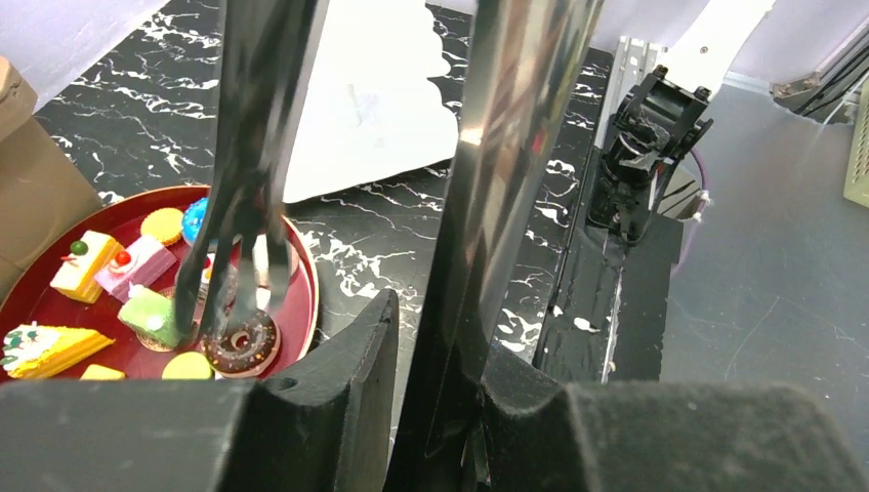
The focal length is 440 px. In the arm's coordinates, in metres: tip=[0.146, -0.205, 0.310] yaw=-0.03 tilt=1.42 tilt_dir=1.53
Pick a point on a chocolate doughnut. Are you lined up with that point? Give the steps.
Chocolate doughnut: pixel (240, 351)
Where the gripper would land if it went straight down: (398, 437)
Offset right in the image: about -0.148 m
Offset up in the image: about 0.068 m
Image right, in the arm's axes = (cos(yaw), sin(yaw)) = (cos(-0.03), sin(-0.03)) = (1.000, -0.030)
Image up, in the arm's axes = (-sin(yaw), cos(yaw)) = (0.030, 1.000)
Move = offset right * image right + offset up * image up = -0.148 * (1.000, -0.030) + 0.068 * (0.030, 1.000) = (-0.146, 0.072) m
Target = tip + move = (0.146, -0.205) + (-0.146, 0.072) = (0.000, -0.133) m
Length of the move = sqrt((-0.146)^2 + 0.072^2) = 0.163 m
Lined up (within 0.02 m)? 0.163 >= 0.02, so no
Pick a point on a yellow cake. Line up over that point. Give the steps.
Yellow cake: pixel (74, 282)
Where the gripper would land if it went straight down: (398, 437)
Offset right in the image: about -0.319 m
Offset up in the image: about 0.129 m
Image right, in the arm's axes = (cos(yaw), sin(yaw)) = (cos(-0.03), sin(-0.03)) = (1.000, -0.030)
Image up, in the arm's axes = (-sin(yaw), cos(yaw)) = (0.030, 1.000)
Move = offset right * image right + offset up * image up = -0.319 * (1.000, -0.030) + 0.129 * (0.030, 1.000) = (-0.315, 0.139) m
Target = tip + move = (0.146, -0.205) + (-0.315, 0.139) = (-0.169, -0.066) m
Length of the move = sqrt((-0.315)^2 + 0.139^2) = 0.344 m
Lined up already (within 0.02 m)? 0.344 >= 0.02, so no
